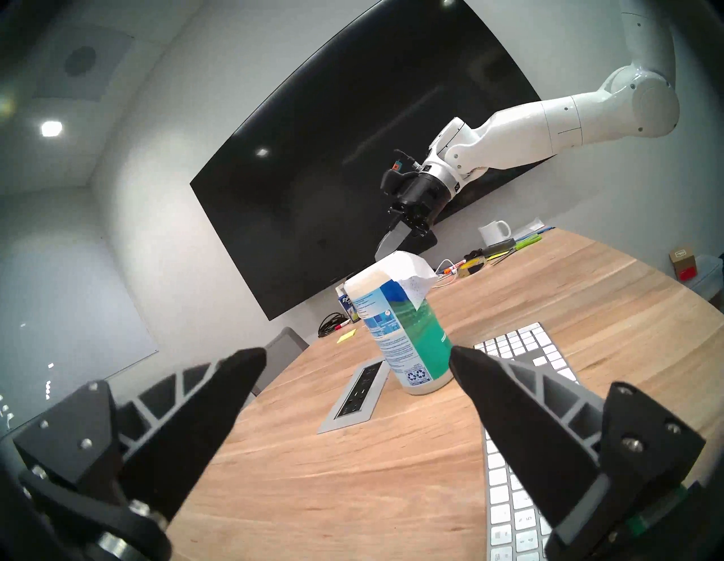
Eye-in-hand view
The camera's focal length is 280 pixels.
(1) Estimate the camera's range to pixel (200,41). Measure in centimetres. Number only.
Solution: 142.6
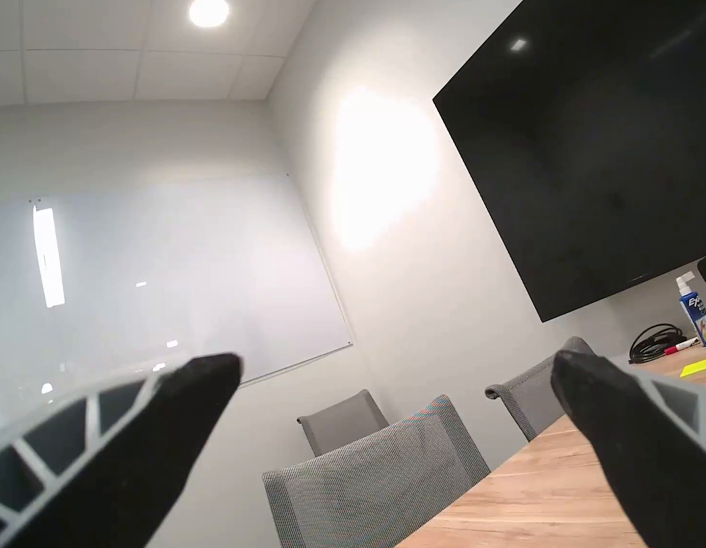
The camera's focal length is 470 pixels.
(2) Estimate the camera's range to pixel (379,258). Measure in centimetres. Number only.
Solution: 249.0
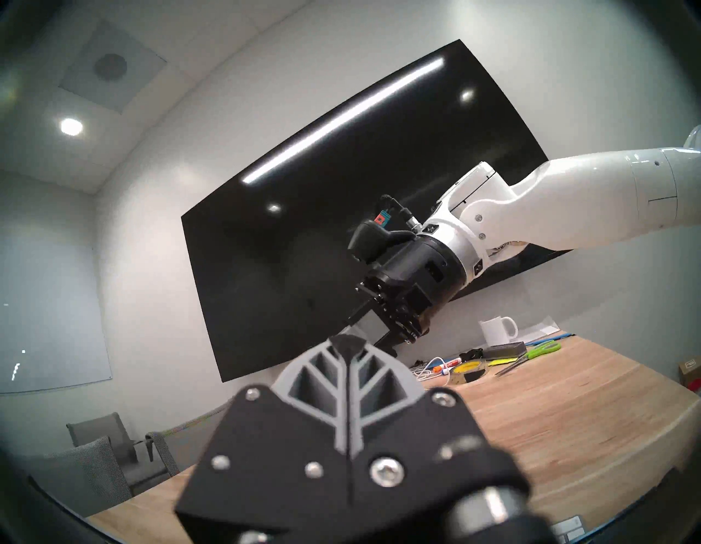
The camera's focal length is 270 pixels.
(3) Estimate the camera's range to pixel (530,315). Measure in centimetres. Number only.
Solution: 93.8
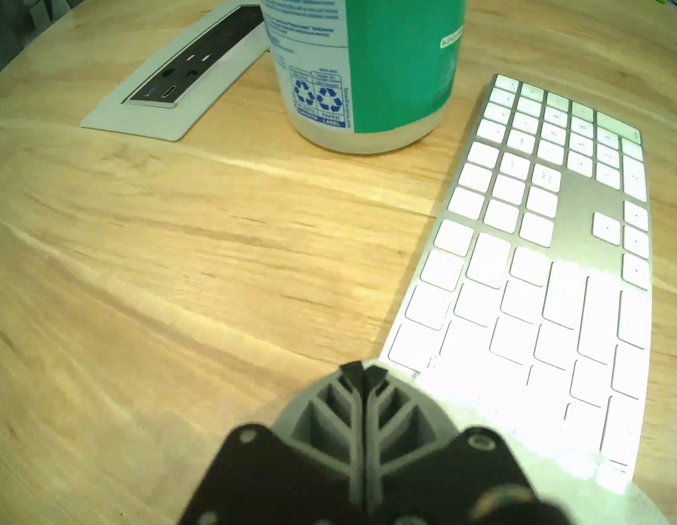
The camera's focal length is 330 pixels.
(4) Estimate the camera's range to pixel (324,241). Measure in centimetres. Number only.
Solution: 16.8
